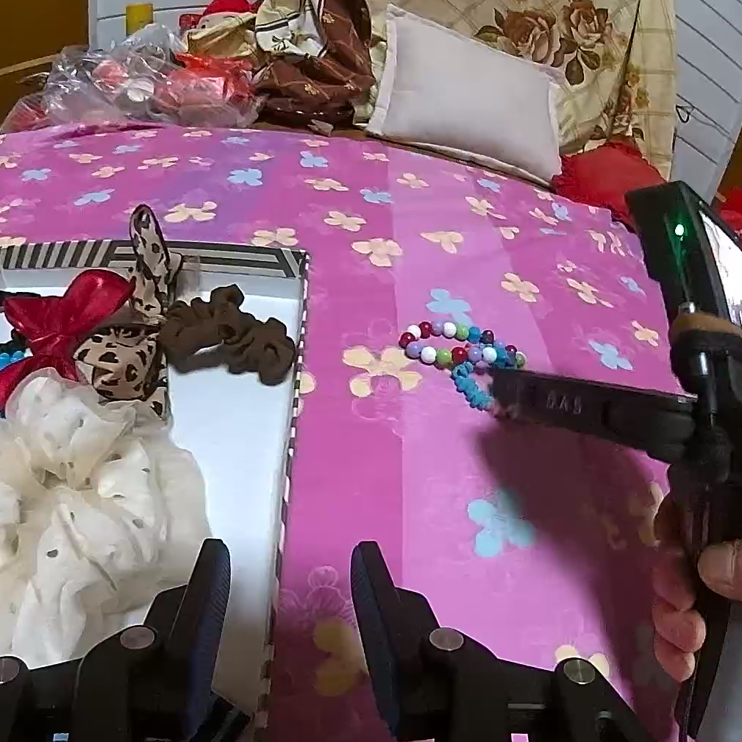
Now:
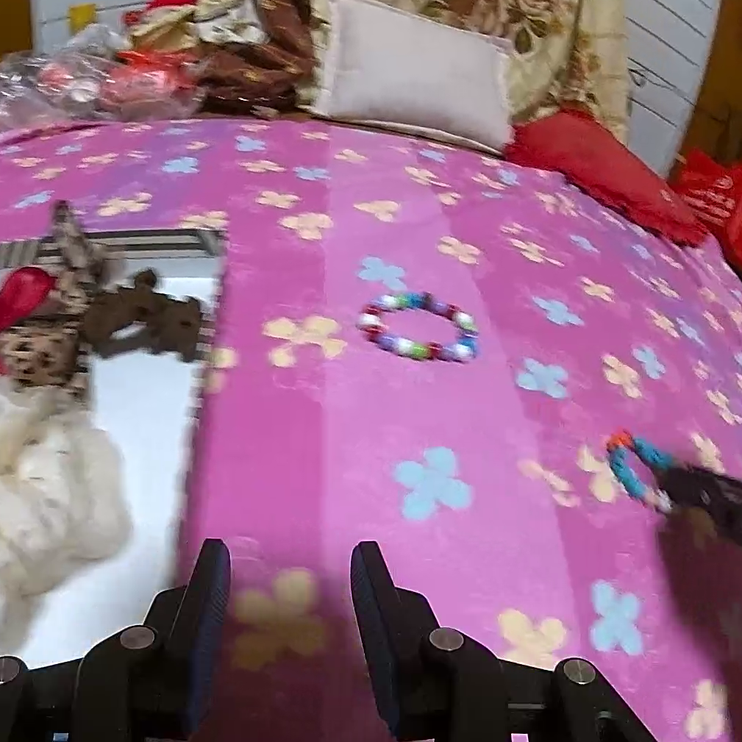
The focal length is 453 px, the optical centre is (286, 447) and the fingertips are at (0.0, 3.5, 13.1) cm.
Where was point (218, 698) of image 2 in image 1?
[288, 720]
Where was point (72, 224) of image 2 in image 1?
[153, 231]
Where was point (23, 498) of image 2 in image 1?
[106, 516]
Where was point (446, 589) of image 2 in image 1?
[510, 624]
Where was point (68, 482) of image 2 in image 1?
[153, 502]
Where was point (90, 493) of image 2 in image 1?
[168, 513]
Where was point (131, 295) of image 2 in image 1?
[216, 313]
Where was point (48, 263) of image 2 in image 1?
[121, 268]
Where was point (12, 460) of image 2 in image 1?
[92, 475]
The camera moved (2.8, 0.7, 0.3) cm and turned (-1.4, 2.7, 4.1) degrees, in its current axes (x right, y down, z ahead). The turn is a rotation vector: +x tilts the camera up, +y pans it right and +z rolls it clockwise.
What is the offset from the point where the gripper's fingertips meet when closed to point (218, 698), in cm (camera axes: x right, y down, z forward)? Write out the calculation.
Same point in image 1: (288, 720)
Lens distortion: too large to triangulate
Estimated depth: about 14.1 cm
Right of the camera: about -2.4 cm
Down from the camera: about 8.9 cm
From the fingertips = (right, down, depth) - fingertips = (-2.4, 8.9, 14.1) - (0.0, 3.5, 13.1) = (-2.4, 5.4, 1.0) cm
Between the fingers? no
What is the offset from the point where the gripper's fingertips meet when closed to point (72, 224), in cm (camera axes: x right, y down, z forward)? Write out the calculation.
Same point in image 1: (153, 231)
Lens distortion: too large to triangulate
Estimated depth: about 21.5 cm
Right of the camera: about -12.2 cm
Down from the camera: about -12.7 cm
From the fingertips = (right, down, depth) - fingertips = (-12.2, -12.7, 21.5) - (0.0, 3.5, 13.1) = (-12.2, -16.2, 8.4) cm
Between the fingers? no
